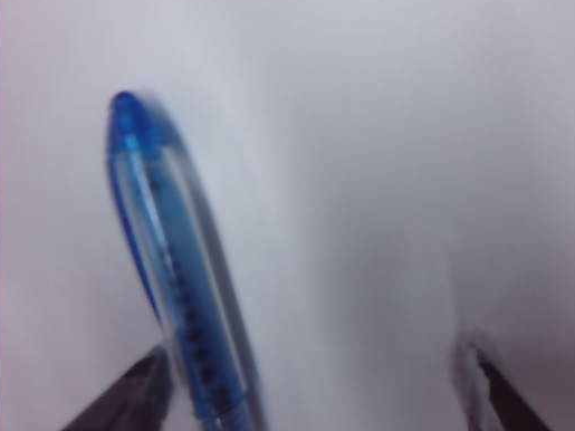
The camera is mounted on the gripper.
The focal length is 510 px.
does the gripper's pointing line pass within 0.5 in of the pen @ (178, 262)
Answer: No
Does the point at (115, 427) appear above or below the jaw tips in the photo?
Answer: Below
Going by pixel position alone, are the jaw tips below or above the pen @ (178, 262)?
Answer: Below
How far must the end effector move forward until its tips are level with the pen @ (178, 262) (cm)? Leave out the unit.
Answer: 0.7
